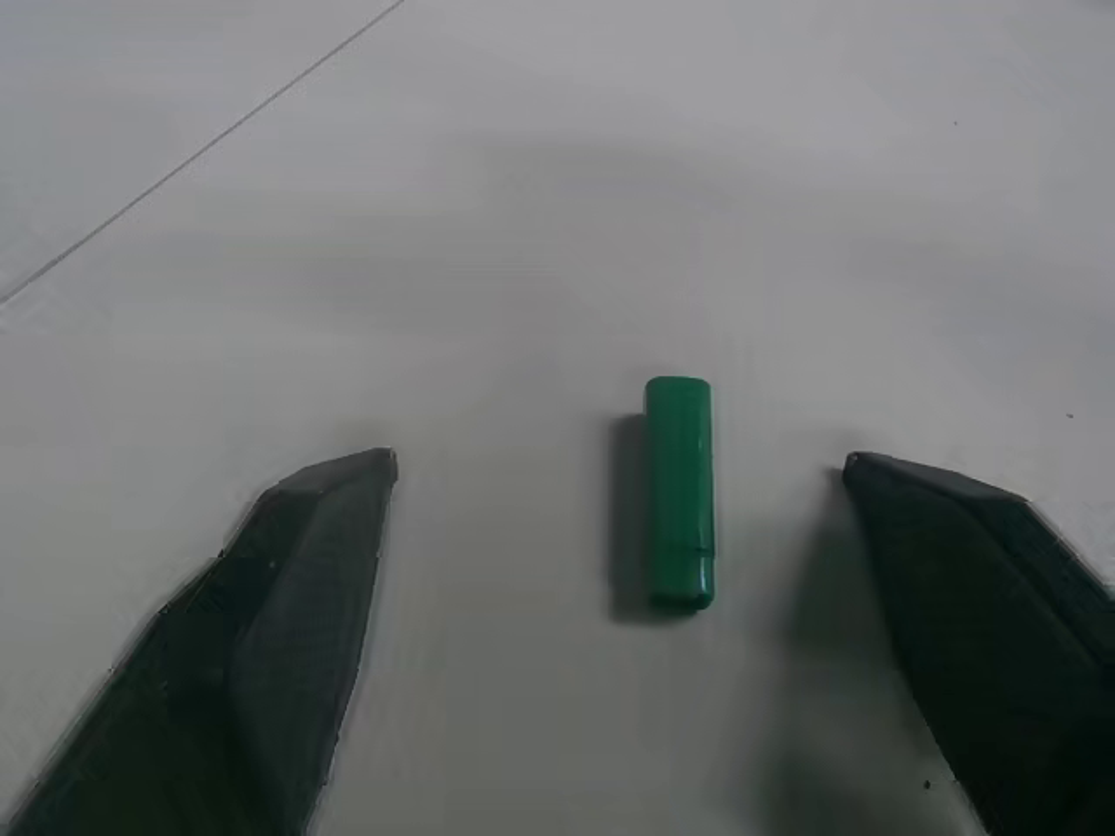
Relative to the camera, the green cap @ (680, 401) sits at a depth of 94 mm.
